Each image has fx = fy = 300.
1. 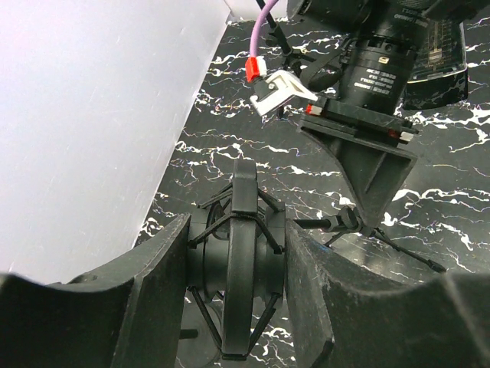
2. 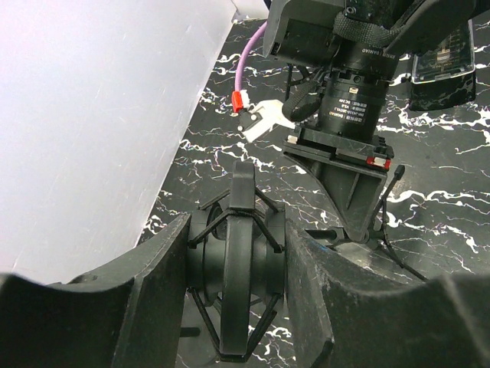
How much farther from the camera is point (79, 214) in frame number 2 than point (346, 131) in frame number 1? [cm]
35.9 centimeters
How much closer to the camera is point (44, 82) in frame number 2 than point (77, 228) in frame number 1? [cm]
10.1 centimeters
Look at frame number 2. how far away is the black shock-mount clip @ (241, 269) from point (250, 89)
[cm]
Approximately 66.0 centimeters
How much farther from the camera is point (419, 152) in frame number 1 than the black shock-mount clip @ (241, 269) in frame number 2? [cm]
36.8 centimeters
